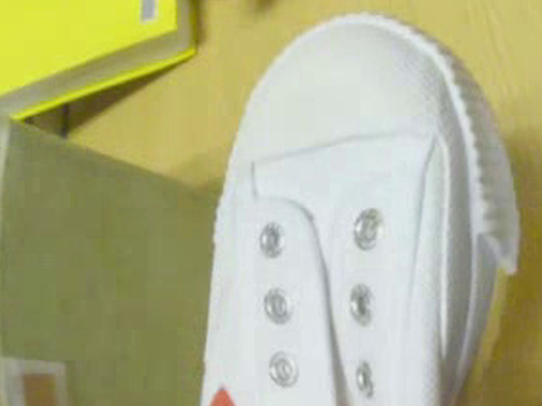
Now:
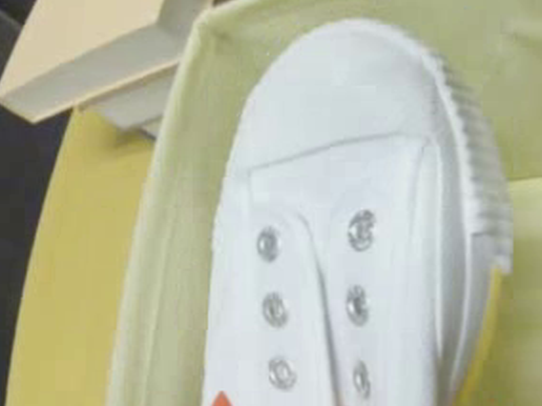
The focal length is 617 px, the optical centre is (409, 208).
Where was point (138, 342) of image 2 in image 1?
out of view
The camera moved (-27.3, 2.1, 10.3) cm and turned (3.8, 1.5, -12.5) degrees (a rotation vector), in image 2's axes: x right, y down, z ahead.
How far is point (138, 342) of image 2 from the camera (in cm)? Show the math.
In image 1: out of view, so can't triangulate
Depth by eye ≈ 16.8 cm
